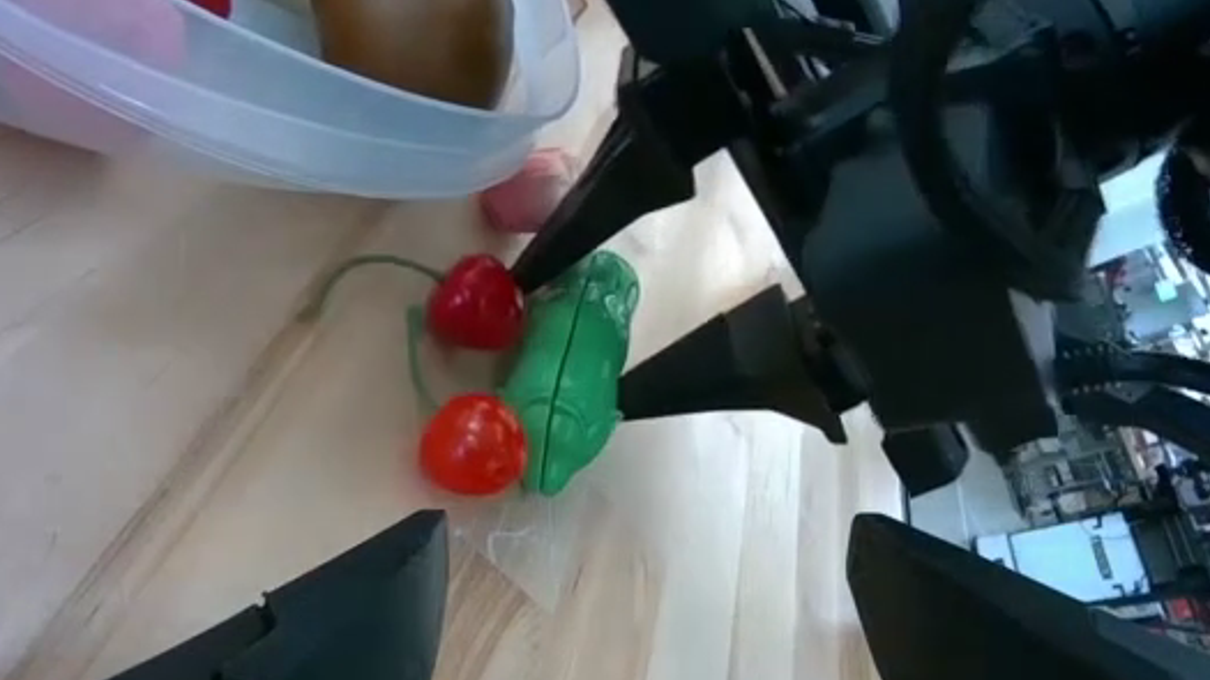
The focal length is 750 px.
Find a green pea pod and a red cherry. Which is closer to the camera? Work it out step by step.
Green pea pod: pixel (561, 393), depth ≈ 19.8 cm
Red cherry: pixel (473, 443), depth ≈ 17.4 cm
Compare the depths: 17.4 < 19.8
Closer: red cherry
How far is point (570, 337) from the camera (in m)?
0.208
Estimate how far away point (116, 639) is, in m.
0.123
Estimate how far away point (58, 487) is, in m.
0.124
